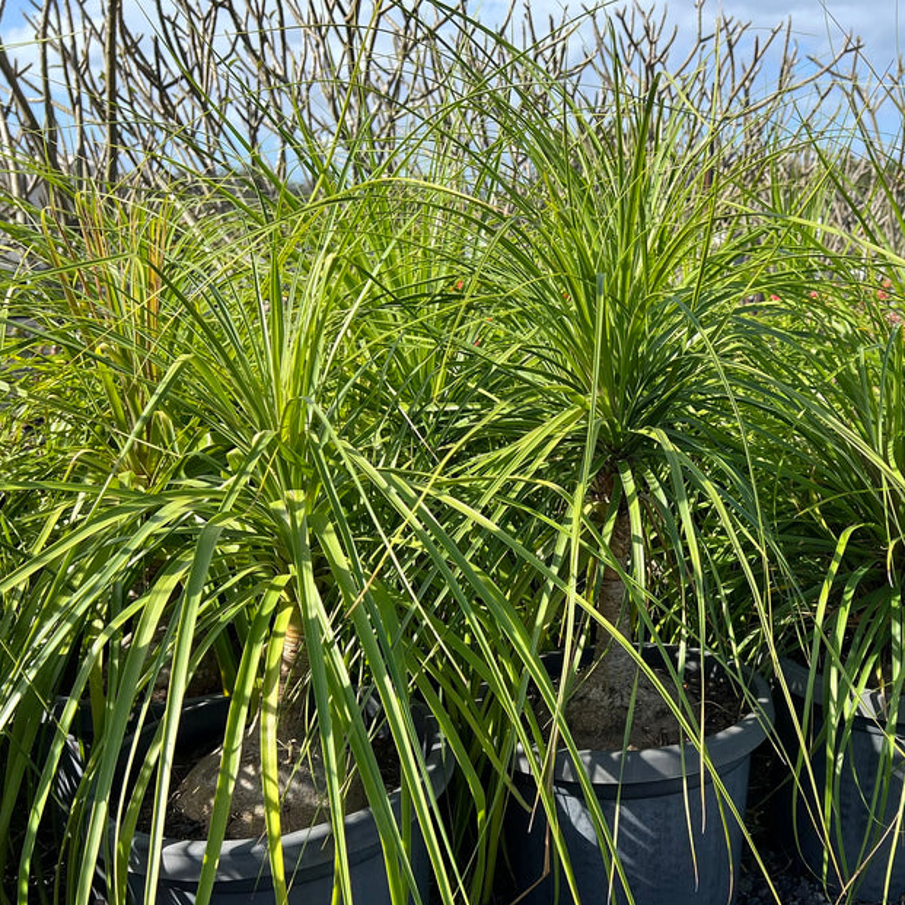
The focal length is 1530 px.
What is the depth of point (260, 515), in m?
1.912
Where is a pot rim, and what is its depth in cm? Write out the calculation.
Pixel: (293, 843)
Opposite edges: (131, 872), (452, 773)
Span in pixels = √((452 − 131)² + (872 − 773)²) = 336 px
Actual span ≈ 43.2 cm
Depth = focal length × actual span ÷ span in pixels = 1530 × 43.2 ÷ 336 = 196.7 cm
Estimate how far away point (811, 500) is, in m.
2.596
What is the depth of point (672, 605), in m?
2.474
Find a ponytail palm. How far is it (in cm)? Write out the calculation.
Pixel: (625, 373)
Opposite edges: (621, 96), (636, 719)
Span in pixels = √((636 − 621)² + (719 − 96)²) = 623 px
Actual span ≈ 92.1 cm
Depth = focal length × actual span ÷ span in pixels = 1530 × 92.1 ÷ 623 = 226.2 cm
